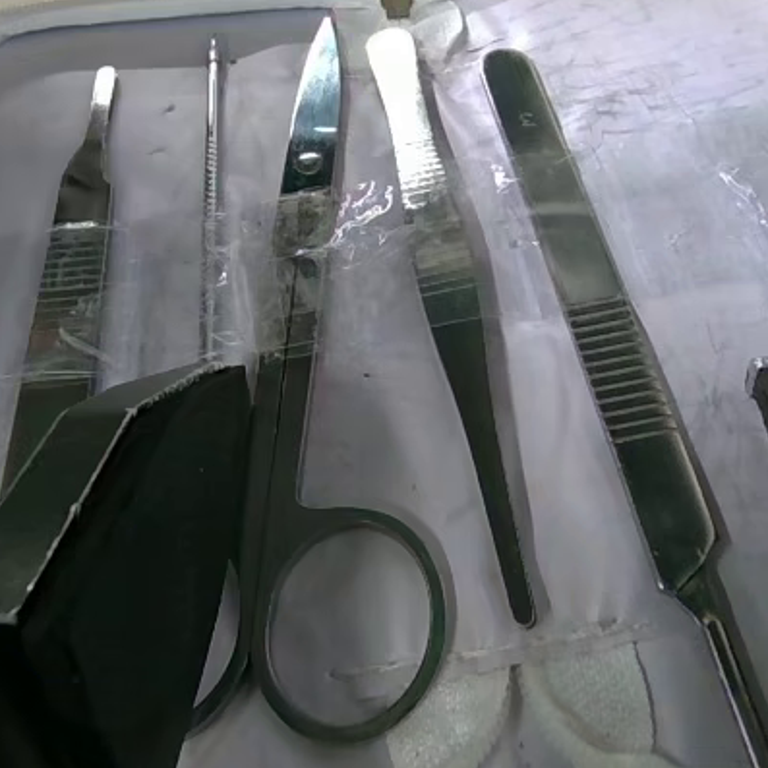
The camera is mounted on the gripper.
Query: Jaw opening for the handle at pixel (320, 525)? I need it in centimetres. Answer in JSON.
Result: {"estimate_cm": 2.3}
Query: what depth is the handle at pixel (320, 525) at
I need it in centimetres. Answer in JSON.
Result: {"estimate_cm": 9.7}
